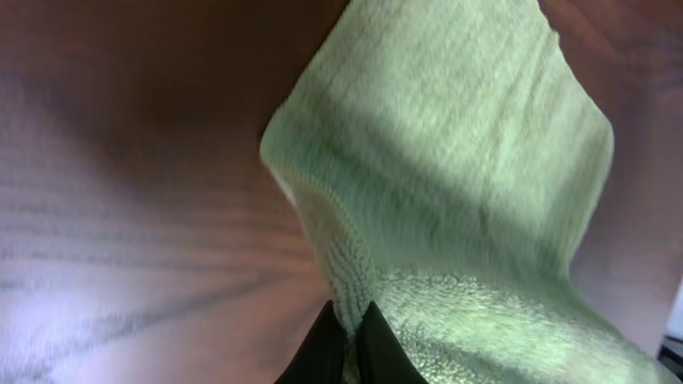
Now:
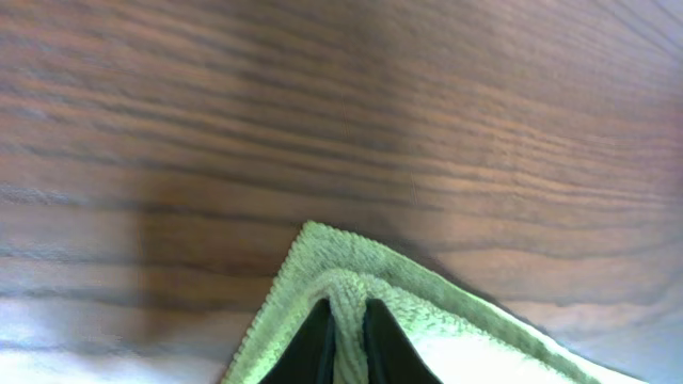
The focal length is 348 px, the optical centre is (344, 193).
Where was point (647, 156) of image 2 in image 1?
out of view
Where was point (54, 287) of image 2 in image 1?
out of view
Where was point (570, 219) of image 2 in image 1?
out of view
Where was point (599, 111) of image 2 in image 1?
out of view
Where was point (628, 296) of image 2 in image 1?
[609, 30]
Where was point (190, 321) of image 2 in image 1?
out of view
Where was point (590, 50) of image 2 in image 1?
out of view
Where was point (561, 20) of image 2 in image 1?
out of view
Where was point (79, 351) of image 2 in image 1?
out of view
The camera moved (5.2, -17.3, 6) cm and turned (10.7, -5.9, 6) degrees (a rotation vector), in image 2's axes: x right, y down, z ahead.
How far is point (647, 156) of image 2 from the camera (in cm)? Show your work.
Match in image 1: out of view, so can't triangulate
Depth ≈ 23.2 cm
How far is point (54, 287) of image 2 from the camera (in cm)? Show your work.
Match in image 1: out of view, so can't triangulate
Depth ≈ 9.0 cm
